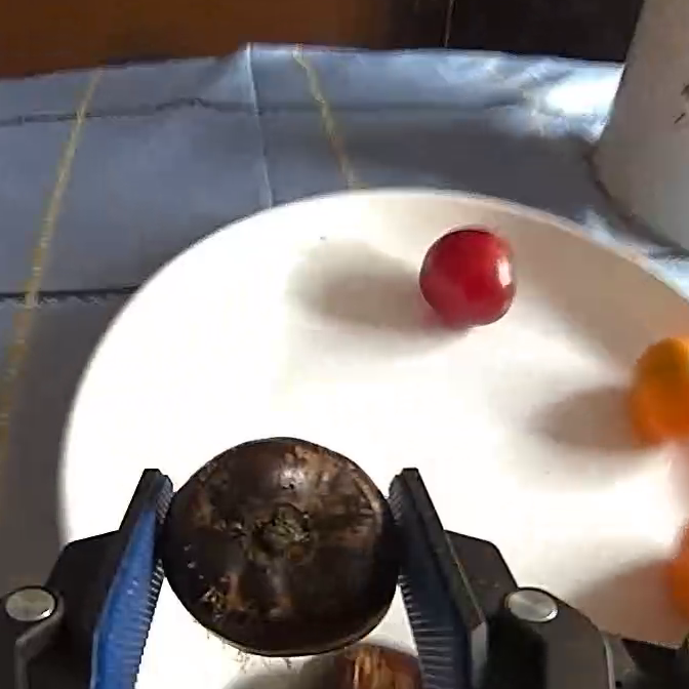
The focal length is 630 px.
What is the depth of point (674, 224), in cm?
31.3
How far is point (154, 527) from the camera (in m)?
0.105
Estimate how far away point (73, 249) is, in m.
0.280
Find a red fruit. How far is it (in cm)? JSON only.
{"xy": [467, 279], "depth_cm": 22.8}
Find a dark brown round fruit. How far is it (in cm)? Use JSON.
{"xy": [278, 542], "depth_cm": 9.8}
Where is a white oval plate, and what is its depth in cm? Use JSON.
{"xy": [295, 325], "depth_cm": 23.9}
